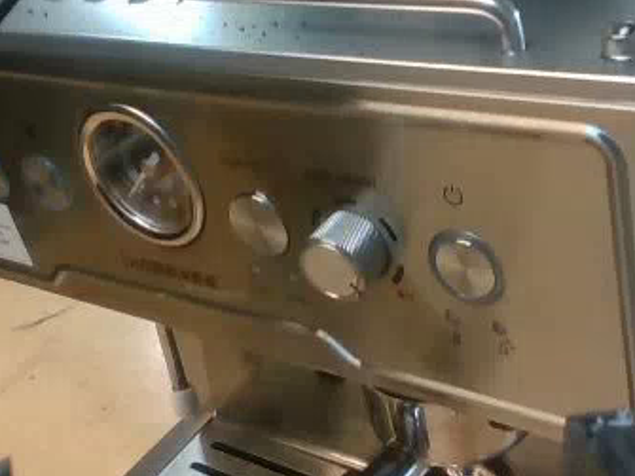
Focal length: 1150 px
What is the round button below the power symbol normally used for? Turning the machine on and off
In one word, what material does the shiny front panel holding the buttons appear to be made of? Metal
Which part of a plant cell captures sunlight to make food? The chloroplast
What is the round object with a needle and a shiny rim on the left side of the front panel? It is a dial gauge.
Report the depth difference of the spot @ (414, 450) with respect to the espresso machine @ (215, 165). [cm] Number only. 8.9
